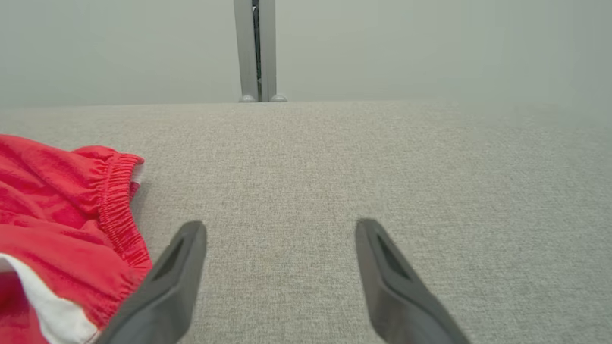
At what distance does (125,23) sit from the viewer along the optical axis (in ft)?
2.429

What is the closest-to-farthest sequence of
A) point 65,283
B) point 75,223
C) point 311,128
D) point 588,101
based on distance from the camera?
point 65,283 < point 75,223 < point 311,128 < point 588,101

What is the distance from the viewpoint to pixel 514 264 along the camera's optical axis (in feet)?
0.784

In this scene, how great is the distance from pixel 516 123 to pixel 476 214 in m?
0.191

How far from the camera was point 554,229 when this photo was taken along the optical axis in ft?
0.881

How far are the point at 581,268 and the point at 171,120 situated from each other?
373 mm

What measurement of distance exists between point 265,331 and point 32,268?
113 millimetres

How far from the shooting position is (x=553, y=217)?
280mm

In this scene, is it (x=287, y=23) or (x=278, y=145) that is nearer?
(x=278, y=145)

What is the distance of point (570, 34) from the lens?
78.6 cm

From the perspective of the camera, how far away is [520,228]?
26.6cm

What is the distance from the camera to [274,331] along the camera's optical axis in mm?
190

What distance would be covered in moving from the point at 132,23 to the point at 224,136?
53.4 cm

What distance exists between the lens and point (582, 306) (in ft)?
0.708

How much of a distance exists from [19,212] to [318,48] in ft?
2.211

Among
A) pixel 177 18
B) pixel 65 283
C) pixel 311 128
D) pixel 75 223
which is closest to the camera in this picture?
pixel 65 283

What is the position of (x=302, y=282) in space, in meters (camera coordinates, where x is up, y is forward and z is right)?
(-0.065, 0.217, -0.002)

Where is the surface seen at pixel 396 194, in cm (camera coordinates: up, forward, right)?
(-1.8, 29.2, 6.8)

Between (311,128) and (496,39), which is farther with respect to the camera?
(496,39)

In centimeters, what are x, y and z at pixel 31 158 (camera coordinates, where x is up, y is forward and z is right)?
(1.0, 25.0, -19.7)

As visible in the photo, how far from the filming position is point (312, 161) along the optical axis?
0.328 m

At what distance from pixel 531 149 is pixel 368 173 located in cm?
16.4

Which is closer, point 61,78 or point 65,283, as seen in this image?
point 65,283
